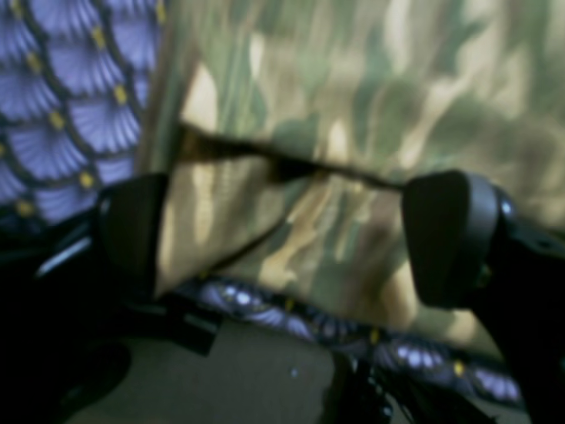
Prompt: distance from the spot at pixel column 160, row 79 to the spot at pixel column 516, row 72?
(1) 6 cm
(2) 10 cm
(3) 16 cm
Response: 3

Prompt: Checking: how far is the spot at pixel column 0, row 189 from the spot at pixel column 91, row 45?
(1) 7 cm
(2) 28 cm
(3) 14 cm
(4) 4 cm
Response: 1

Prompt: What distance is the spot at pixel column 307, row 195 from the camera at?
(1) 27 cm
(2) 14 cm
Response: 2

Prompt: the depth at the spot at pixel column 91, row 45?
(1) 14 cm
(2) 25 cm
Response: 1

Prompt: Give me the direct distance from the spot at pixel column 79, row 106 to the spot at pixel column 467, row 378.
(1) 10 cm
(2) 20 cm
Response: 2

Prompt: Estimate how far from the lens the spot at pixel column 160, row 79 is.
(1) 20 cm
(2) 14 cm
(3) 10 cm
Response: 2

